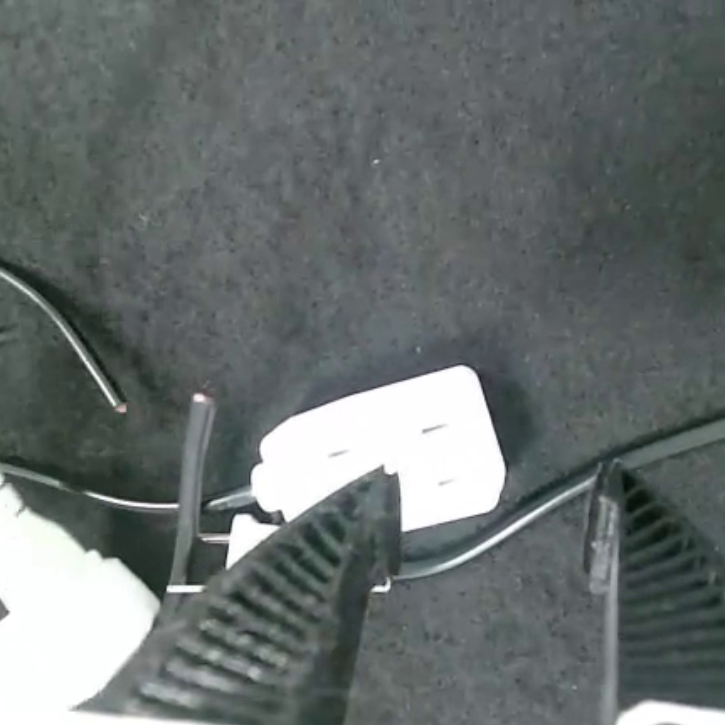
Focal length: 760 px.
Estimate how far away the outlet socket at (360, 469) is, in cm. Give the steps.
True size ≈ 5.7 cm
Opposite edges: (257, 498), (496, 432)
Apparent size = √((496 − 257)² + (498 − 432)²) = 248 px
Distance from the camera = focal length × true size / apparent size = 760 × 5.7 / 248 = 17.5 cm
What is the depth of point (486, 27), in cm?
15.7
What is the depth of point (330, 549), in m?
0.109
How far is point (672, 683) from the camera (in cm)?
8.6
